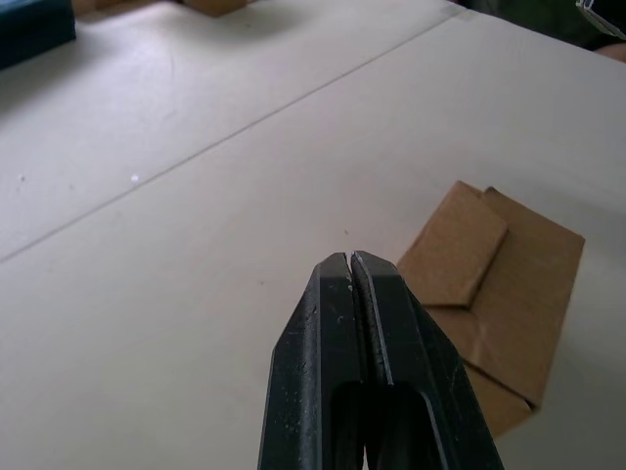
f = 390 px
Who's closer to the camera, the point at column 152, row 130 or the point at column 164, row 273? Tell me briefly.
The point at column 164, row 273, I think.
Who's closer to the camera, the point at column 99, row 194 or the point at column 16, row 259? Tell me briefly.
The point at column 16, row 259, I think.
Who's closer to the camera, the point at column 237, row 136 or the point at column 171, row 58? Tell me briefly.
The point at column 237, row 136, I think.
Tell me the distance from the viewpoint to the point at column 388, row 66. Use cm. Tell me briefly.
The point at column 388, row 66 sits about 40.9cm away.
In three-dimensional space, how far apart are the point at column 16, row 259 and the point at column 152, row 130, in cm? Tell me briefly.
approx 13.9cm
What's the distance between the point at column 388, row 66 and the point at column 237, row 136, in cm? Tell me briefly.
It comes to 19.7cm.
